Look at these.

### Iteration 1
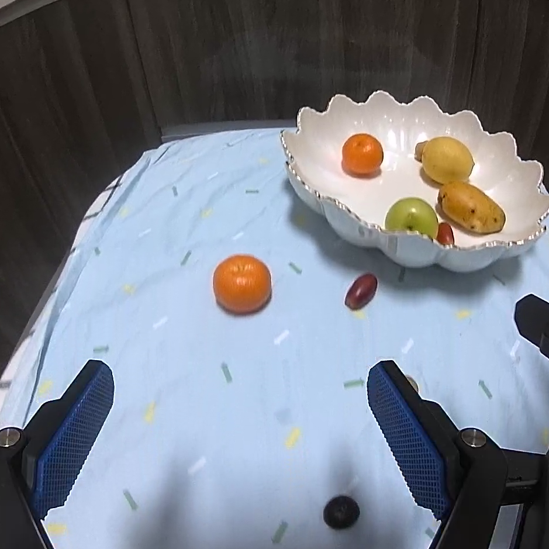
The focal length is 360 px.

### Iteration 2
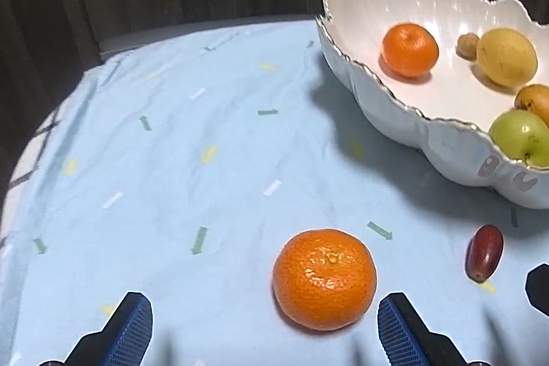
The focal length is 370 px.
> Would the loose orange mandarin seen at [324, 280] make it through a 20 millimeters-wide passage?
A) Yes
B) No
B
